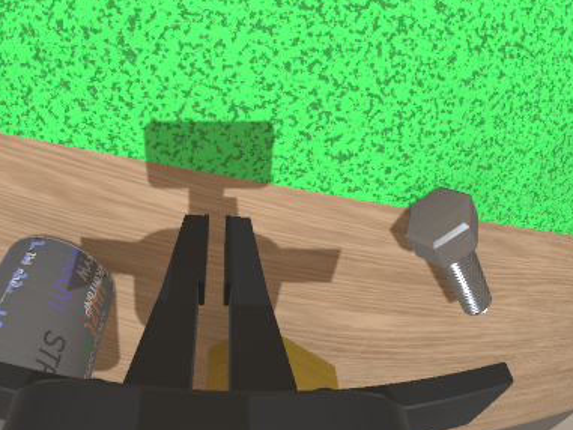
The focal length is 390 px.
The spot at (399, 54) — depth? Reply in plain English.
The spot at (399, 54) is at a depth of 13.9 cm.

What is the depth value of the can at (24, 328)? Reply in plain English.
The can at (24, 328) lies at roughly 12.9 cm from the camera.

Compare the depth of the bolt at (450, 239) and the spot at (74, 391); which is closer to the camera? Reply in plain English.
The nearer to the camera, of the bolt at (450, 239) and the spot at (74, 391), is the spot at (74, 391).

Depth estimate for the spot at (152, 283), please. Reply in plain English.
As far as I can tell, the spot at (152, 283) is 20.0 cm from the camera.

Estimate depth: the spot at (439, 102). Reply in plain English.
From the lens, the spot at (439, 102) is about 15.4 cm away.

